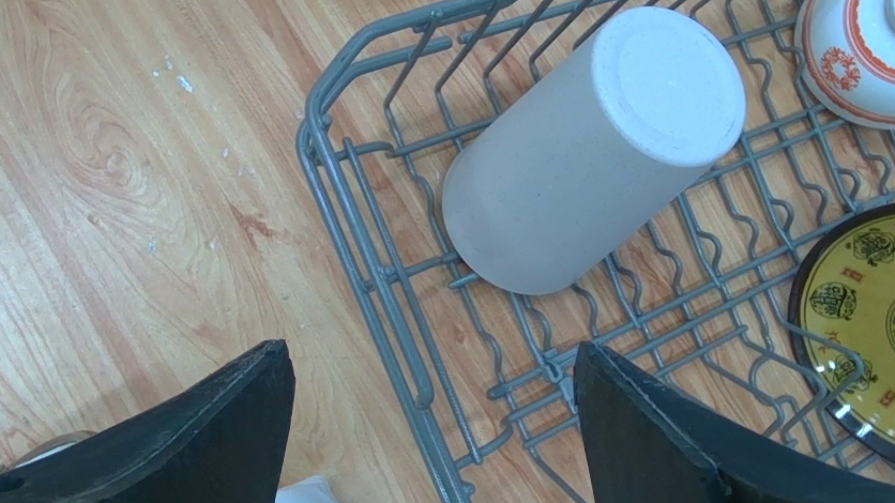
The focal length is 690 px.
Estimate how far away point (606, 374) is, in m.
0.126
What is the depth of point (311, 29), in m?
0.345
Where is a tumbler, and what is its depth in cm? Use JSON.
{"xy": [590, 148], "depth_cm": 23.5}
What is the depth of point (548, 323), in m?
0.356
